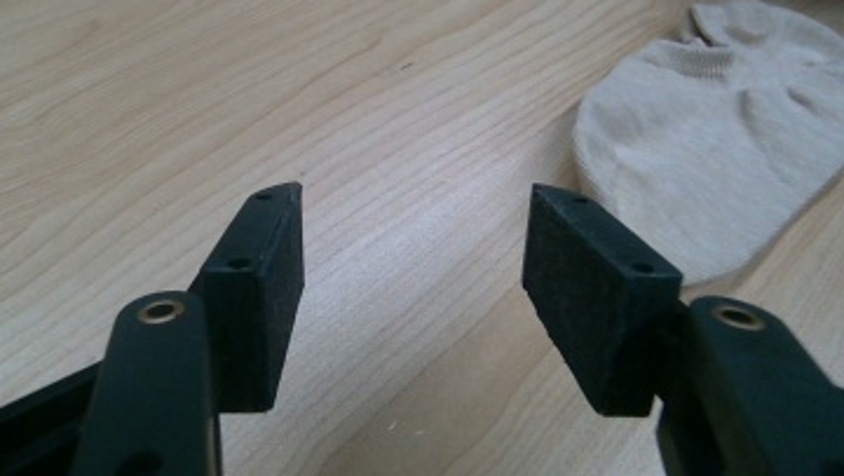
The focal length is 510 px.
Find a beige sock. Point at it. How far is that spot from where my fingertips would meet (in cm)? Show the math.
Where the fingertips would meet: at (409, 228), depth ≈ 11.4 cm
Beige sock: at (718, 120), depth ≈ 20.3 cm
Forward = object depth - fingertip depth = 20.3 - 11.4 = 8.9 cm
Right of the fingertips ≈ 13.2 cm
Down from the fingertips ≈ -3.7 cm
Distance = √(forward² + right² + down²) = √(8.9² + 13.2² + (-3.7)²) = 16.3 cm
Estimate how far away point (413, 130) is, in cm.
19.9
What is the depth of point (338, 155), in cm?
19.0
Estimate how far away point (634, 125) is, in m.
0.198
